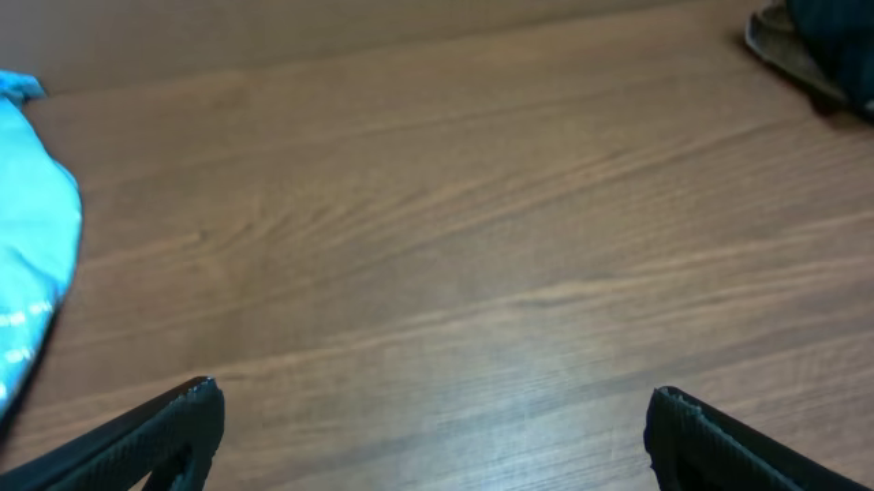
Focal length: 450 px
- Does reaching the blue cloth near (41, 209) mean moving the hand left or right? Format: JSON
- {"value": "left"}
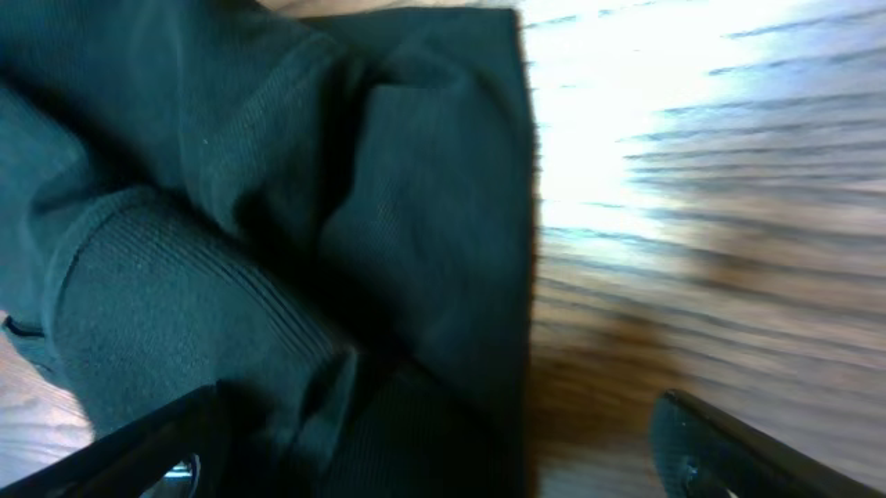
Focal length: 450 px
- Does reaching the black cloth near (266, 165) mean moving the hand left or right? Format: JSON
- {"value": "left"}
